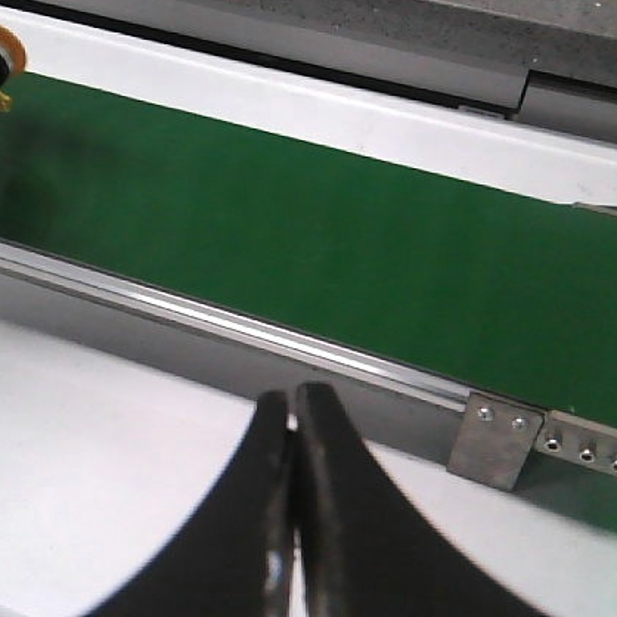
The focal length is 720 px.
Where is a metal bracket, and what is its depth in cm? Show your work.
Location: (498, 431)
Endpoints: (459, 428), (529, 452)
Apparent size = √((529 - 459)² + (452 - 428)²) = 74 px
Real size ≈ 3.3 cm
Depth = focal length · real size / apparent size = 720 · 3.3 / 74 = 32.1 cm
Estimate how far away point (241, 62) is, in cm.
65.5
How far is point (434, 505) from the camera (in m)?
0.367
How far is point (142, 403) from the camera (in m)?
0.401
